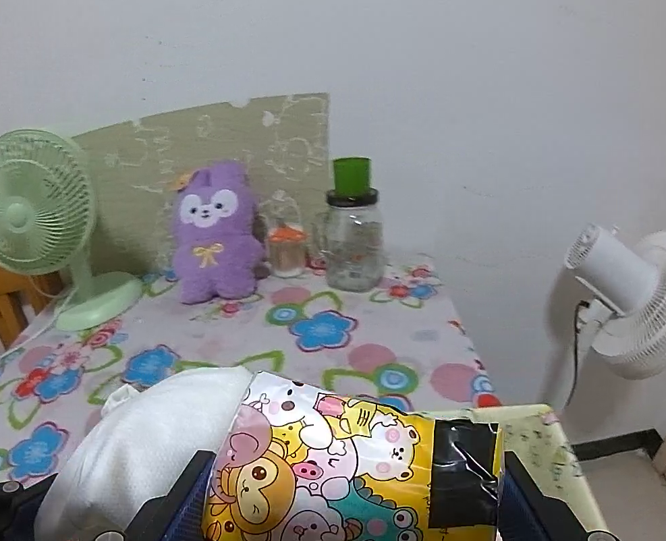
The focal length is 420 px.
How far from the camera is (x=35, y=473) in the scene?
0.307m

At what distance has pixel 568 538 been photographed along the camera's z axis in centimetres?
6.1

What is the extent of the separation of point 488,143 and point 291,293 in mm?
417

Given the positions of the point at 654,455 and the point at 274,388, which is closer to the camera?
the point at 274,388

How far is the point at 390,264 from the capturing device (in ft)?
2.260

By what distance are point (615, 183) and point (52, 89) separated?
1069 millimetres

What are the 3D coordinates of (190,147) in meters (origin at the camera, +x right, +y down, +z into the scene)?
(-0.238, -0.215, 0.655)

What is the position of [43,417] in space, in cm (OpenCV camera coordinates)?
(-35.2, 15.6, 38.7)

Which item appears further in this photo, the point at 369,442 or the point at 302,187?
the point at 302,187

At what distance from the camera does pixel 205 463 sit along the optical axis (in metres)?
0.098

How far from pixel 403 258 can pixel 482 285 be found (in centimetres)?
18.3

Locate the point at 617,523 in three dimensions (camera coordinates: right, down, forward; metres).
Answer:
(0.831, 0.692, 0.827)

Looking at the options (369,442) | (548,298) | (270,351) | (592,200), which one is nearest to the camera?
(369,442)

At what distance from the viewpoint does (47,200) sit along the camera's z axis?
1.485 feet

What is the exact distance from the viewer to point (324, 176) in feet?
2.255

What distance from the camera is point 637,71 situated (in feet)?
1.896

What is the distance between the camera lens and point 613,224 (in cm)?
71.3

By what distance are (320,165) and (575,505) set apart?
60.7cm

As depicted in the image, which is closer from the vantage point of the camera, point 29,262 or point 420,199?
point 29,262

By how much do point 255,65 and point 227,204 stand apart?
0.764 ft

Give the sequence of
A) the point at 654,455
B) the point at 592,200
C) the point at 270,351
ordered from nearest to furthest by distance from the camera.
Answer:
the point at 270,351 → the point at 592,200 → the point at 654,455

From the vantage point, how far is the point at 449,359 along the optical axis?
1.477ft

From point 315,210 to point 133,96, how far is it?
38.3cm
